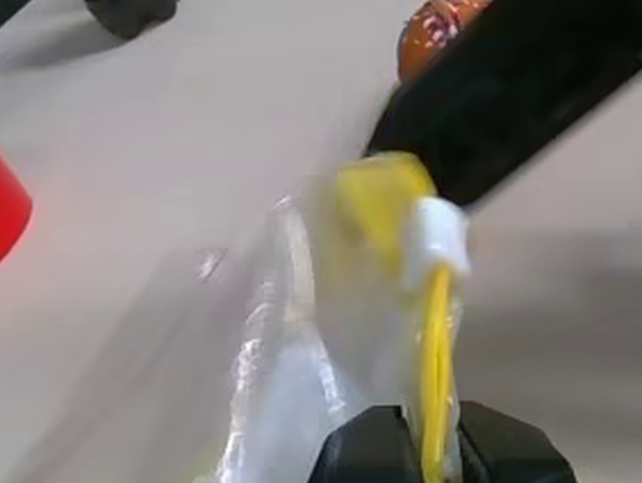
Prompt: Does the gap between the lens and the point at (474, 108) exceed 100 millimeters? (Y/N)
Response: Y

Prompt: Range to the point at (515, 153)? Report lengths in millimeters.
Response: About 168 millimeters.

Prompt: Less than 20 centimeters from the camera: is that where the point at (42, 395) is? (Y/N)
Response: N

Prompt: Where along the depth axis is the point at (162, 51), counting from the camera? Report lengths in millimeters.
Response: 516 millimeters from the camera.

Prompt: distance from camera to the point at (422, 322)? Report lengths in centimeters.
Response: Looks like 9.6 centimeters.

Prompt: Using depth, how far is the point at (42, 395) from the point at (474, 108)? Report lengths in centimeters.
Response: About 20.0 centimeters, straight-line.

